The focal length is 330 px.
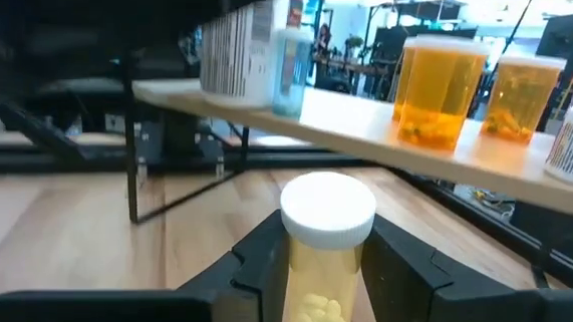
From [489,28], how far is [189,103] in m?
4.925

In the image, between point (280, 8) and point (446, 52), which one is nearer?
point (446, 52)

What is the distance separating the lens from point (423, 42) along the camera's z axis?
0.645ft

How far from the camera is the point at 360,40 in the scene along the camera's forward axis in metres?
5.015

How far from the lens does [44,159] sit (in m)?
0.430

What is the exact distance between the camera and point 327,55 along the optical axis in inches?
211.06

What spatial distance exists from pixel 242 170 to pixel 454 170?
0.368 metres

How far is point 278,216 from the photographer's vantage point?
97mm

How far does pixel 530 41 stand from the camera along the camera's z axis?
11.279 ft

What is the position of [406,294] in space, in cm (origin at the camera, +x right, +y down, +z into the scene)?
(2.6, 2.9, 6.8)

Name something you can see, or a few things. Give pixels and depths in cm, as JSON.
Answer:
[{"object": "white cap", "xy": [327, 209], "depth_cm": 8.8}]

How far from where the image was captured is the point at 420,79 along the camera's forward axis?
0.201 meters

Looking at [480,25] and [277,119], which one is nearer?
[277,119]

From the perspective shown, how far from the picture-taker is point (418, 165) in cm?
19.6

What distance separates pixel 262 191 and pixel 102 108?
46.6 centimetres

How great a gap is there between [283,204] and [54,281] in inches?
10.38

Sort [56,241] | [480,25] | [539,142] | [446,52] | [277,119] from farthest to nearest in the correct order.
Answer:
[480,25]
[56,241]
[539,142]
[277,119]
[446,52]

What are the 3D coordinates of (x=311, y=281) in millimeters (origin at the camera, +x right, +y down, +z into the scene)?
(7, 35, 94)
